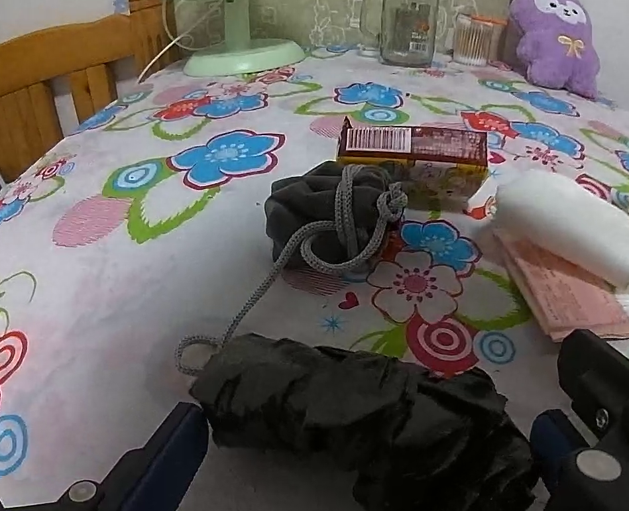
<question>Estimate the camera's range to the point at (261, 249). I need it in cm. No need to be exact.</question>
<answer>Around 20 cm.</answer>
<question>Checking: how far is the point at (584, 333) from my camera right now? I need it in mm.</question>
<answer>Around 90 mm.</answer>
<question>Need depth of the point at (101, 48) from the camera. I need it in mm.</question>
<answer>Around 594 mm.</answer>
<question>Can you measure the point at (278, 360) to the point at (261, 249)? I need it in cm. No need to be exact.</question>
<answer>Around 9 cm.</answer>
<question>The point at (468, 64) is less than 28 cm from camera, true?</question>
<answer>No.</answer>
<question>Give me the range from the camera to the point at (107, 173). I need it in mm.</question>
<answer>Around 279 mm.</answer>
